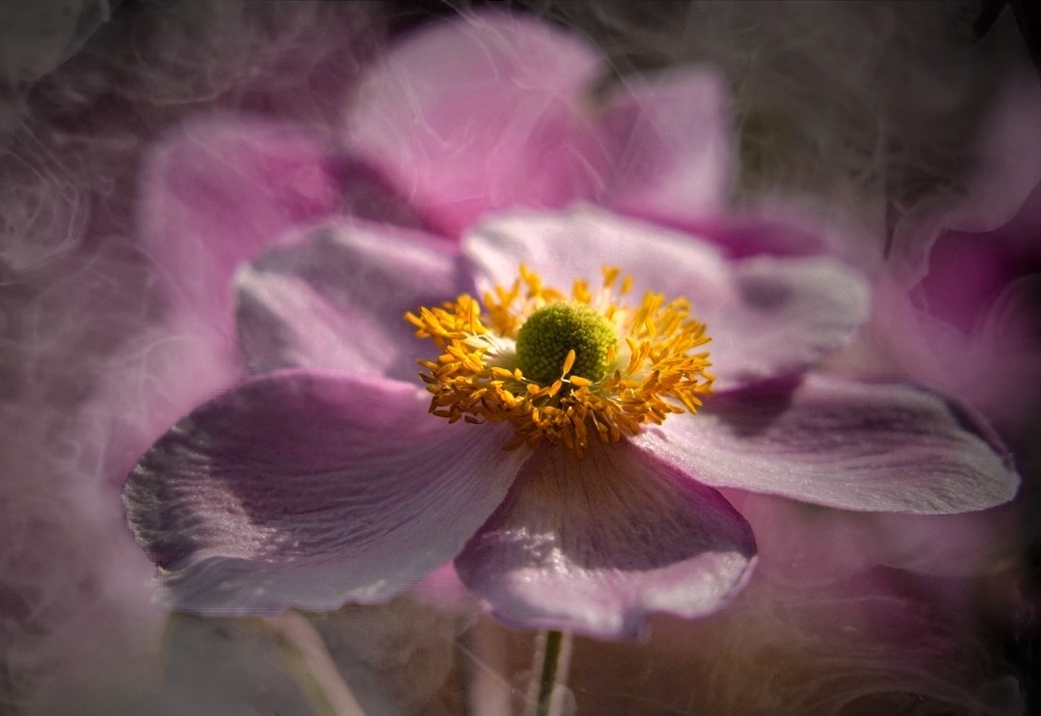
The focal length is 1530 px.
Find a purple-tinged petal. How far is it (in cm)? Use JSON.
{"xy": [311, 492], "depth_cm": 10.1}
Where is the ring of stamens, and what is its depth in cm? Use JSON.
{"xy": [563, 396], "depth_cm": 10.6}
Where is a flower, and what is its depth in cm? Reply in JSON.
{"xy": [568, 432], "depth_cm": 10.2}
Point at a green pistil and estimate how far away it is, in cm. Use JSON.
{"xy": [562, 339], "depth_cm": 10.8}
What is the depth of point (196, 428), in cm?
10.1
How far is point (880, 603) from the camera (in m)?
0.097
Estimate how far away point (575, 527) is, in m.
0.098
